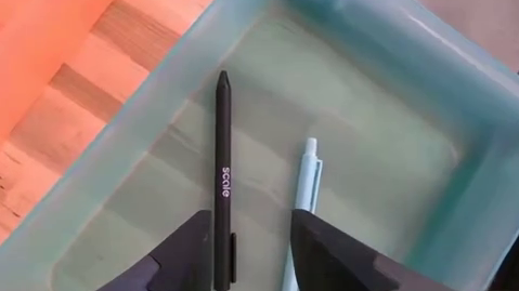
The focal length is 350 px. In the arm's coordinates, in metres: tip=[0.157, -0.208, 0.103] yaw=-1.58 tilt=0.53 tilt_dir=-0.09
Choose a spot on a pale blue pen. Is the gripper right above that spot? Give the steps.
Pale blue pen: at (307, 181)
Where the gripper would land: (231, 224)
Offset right in the picture ≈ 0.049 m
Offset up in the picture ≈ 0.027 m
Picture right, in the arm's axes = (cos(yaw), sin(yaw)) = (cos(-1.58), sin(-1.58)) = (-0.009, -1.000)
Picture up, in the arm's axes = (-sin(yaw), cos(yaw)) = (1.000, -0.009)
Move = offset right * picture right + offset up * picture up = 0.049 * (-0.009, -1.000) + 0.027 * (1.000, -0.009) = (0.027, -0.049) m
New position = tip + move = (0.157, -0.208) + (0.027, -0.049) = (0.184, -0.257) m
Distance to move = sqrt(0.027^2 + (-0.049)^2) = 0.056 m
Lined up (within 0.02 m)? 0.056 >= 0.02, so no
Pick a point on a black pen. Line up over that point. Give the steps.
Black pen: at (222, 185)
Where the gripper would land: (231, 224)
Offset right in the picture ≈ -0.005 m
Offset up in the picture ≈ 0.024 m
Picture right, in the arm's axes = (cos(yaw), sin(yaw)) = (cos(-1.58), sin(-1.58)) = (-0.009, -1.000)
Picture up, in the arm's axes = (-sin(yaw), cos(yaw)) = (1.000, -0.009)
Move = offset right * picture right + offset up * picture up = -0.005 * (-0.009, -1.000) + 0.024 * (1.000, -0.009) = (0.024, 0.005) m
New position = tip + move = (0.157, -0.208) + (0.024, 0.005) = (0.181, -0.203) m
Distance to move = sqrt(0.024^2 + 0.005^2) = 0.025 m
Lined up already (within 0.02 m)? 0.025 >= 0.02, so no
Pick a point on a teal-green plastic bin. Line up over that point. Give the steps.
Teal-green plastic bin: at (477, 97)
Where the gripper would land: (231, 224)
Offset right in the picture ≈ 0.147 m
Offset up in the picture ≈ 0.075 m
Picture right, in the arm's axes = (cos(yaw), sin(yaw)) = (cos(-1.58), sin(-1.58)) = (-0.009, -1.000)
Picture up, in the arm's axes = (-sin(yaw), cos(yaw)) = (1.000, -0.009)
Move = offset right * picture right + offset up * picture up = 0.147 * (-0.009, -1.000) + 0.075 * (1.000, -0.009) = (0.074, -0.148) m
New position = tip + move = (0.157, -0.208) + (0.074, -0.148) = (0.231, -0.356) m
Distance to move = sqrt(0.074^2 + (-0.148)^2) = 0.165 m
Lined up already (within 0.02 m)? 0.165 >= 0.02, so no
